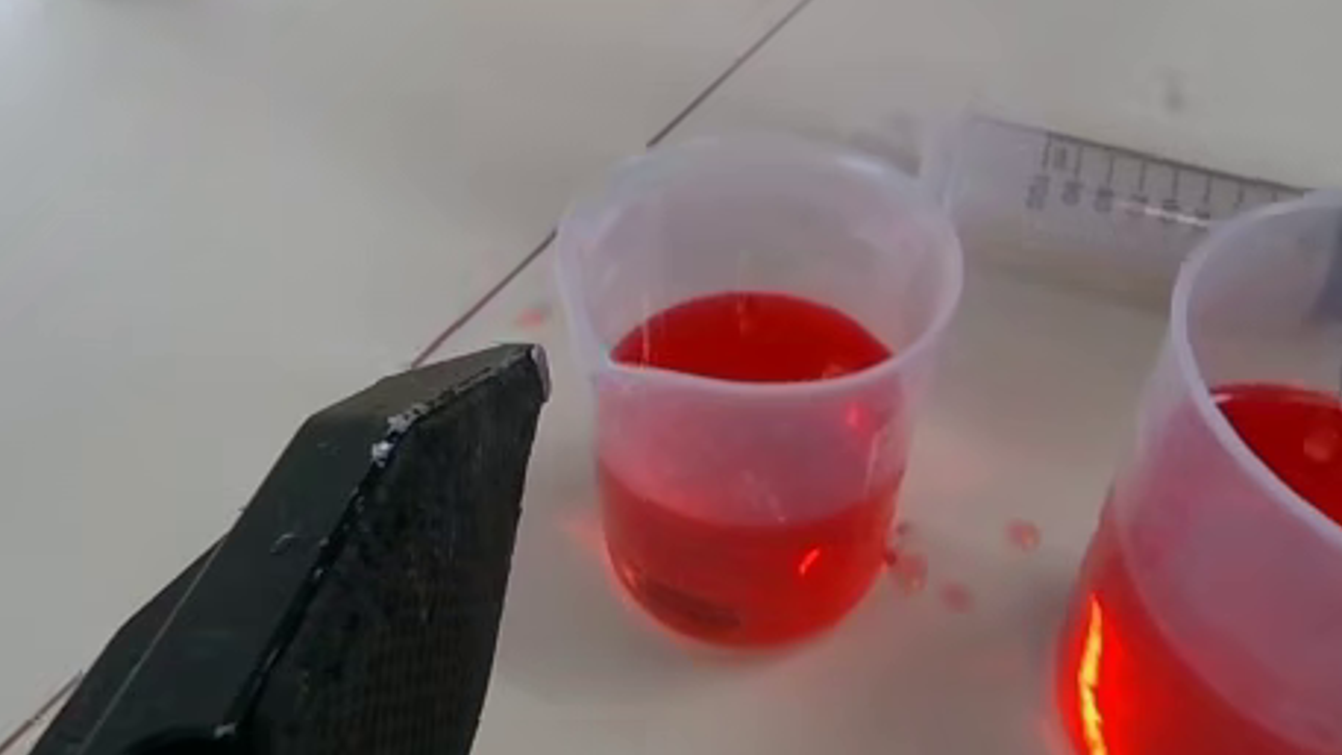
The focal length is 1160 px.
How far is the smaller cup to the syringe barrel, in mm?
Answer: ~177 mm
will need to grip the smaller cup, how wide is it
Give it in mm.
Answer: ~64 mm
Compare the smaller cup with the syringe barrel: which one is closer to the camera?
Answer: the smaller cup
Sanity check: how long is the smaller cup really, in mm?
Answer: ~105 mm
